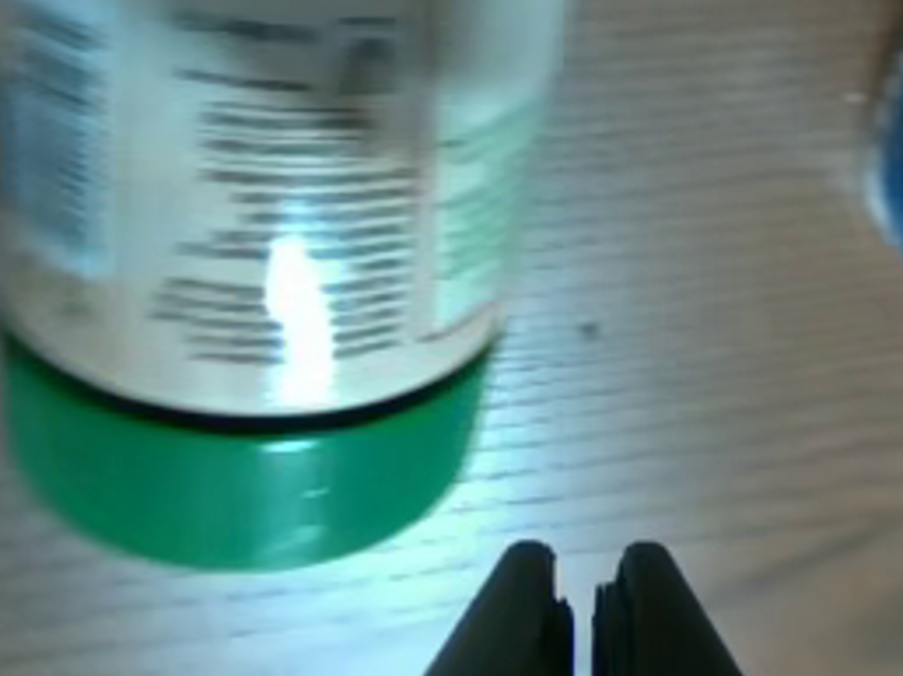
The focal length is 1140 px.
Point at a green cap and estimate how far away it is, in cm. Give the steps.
Position in the image: (201, 495)
Edges: (15, 450), (459, 466)
Apparent size = √((459 - 15)² + (466 - 450)²) = 444 px
True size ≈ 5.4 cm
Distance = focal length · true size / apparent size = 1140 · 5.4 / 444 = 13.9 cm
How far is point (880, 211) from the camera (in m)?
0.225
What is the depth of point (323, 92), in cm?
10.9
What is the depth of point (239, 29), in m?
0.105
